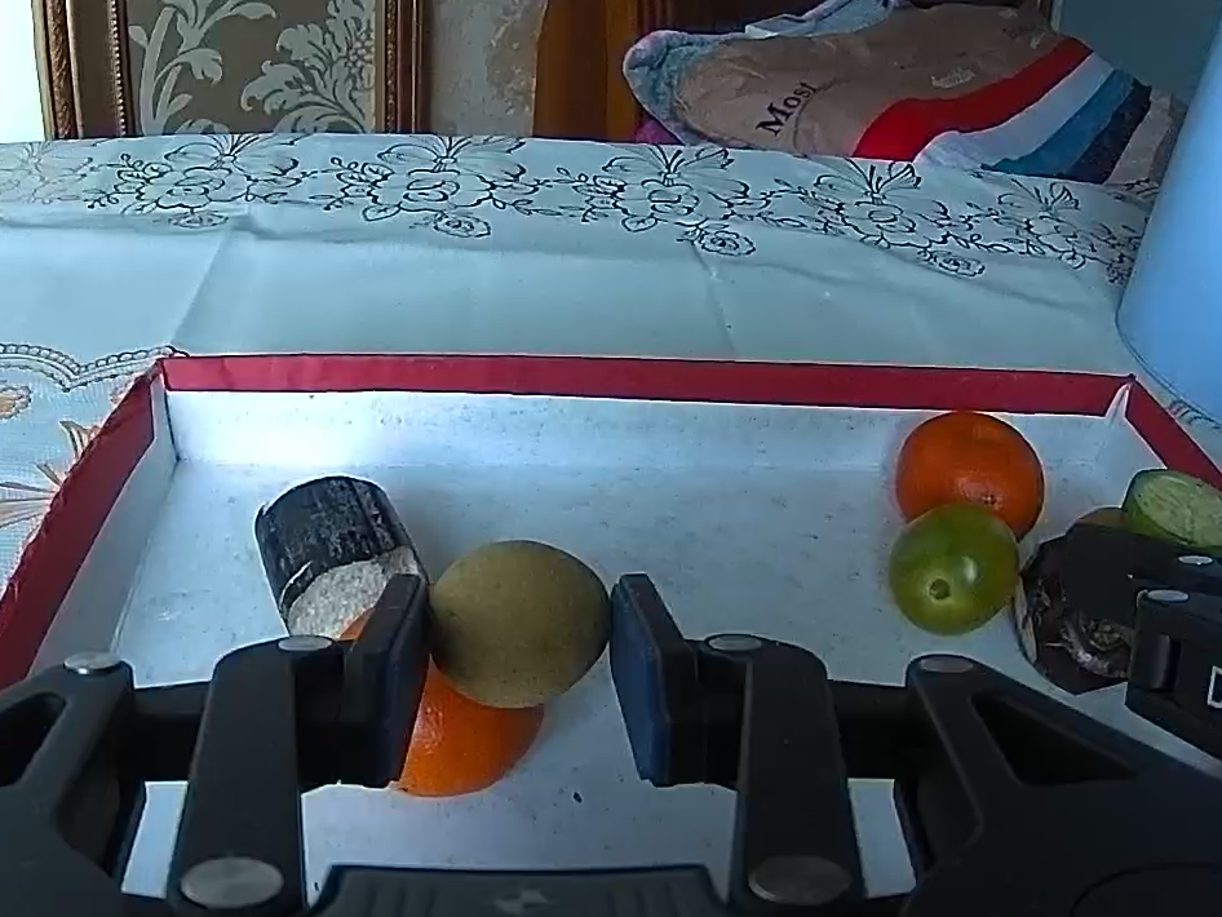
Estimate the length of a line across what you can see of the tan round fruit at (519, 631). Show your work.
True span: about 2.6 cm
Edge pixels: (519, 541), (519, 707)
Span in the image = 707 - 541 = 166 px
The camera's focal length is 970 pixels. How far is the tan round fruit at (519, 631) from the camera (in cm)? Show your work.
Distance from the camera = focal length * true span / span in the image = 970 * 2.6 / 166 = 15.2 cm
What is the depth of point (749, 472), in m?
0.284
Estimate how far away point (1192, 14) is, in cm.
268.8
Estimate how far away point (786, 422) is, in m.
0.282
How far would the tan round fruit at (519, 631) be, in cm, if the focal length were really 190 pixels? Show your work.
Distance from the camera = focal length * true span / span in the image = 190 * 2.6 / 166 = 3.0 cm
